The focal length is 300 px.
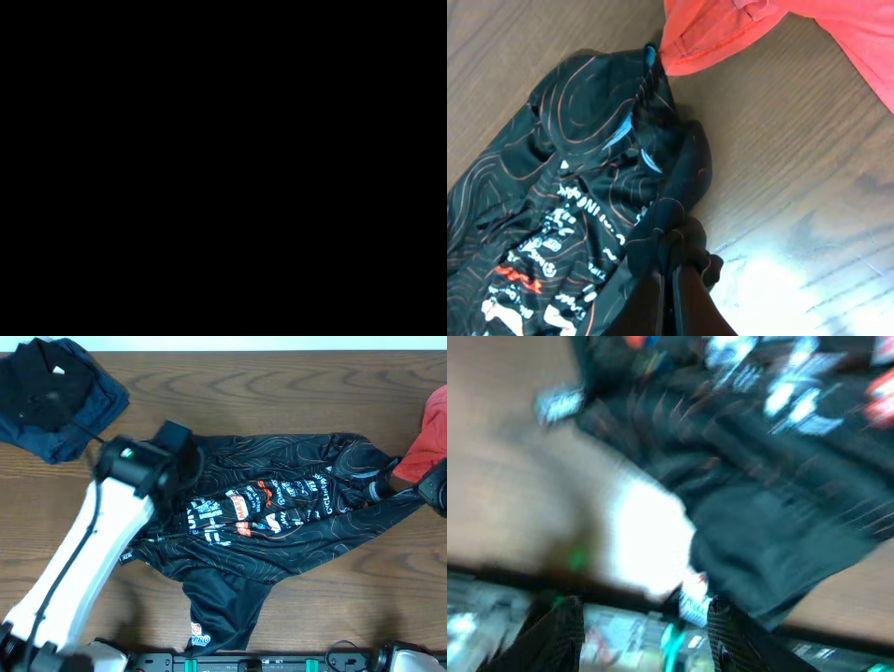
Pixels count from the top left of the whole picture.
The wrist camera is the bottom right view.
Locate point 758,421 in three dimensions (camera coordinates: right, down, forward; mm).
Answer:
(70, -66, 250)

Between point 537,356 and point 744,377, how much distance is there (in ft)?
0.55

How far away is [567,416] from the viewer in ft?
0.85

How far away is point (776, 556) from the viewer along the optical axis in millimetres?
305

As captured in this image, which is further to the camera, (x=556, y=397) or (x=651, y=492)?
(x=651, y=492)

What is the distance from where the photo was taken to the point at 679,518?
30.1 centimetres

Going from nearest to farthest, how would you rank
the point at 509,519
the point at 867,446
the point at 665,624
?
the point at 867,446 < the point at 509,519 < the point at 665,624

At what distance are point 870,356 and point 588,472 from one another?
0.24 meters

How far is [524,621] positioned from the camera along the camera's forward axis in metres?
0.31

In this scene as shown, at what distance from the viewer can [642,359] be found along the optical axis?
235mm

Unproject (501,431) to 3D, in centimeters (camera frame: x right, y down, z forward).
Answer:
(-15.7, -6.7, 26.7)

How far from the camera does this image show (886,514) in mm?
277

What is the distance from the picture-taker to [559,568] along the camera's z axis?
13.34 inches

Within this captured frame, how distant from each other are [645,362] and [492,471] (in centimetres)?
18.2

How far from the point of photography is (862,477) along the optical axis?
0.26m

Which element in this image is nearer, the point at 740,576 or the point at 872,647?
the point at 740,576

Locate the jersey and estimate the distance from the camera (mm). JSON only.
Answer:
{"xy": [783, 496], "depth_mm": 281}

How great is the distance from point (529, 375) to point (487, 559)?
220 mm
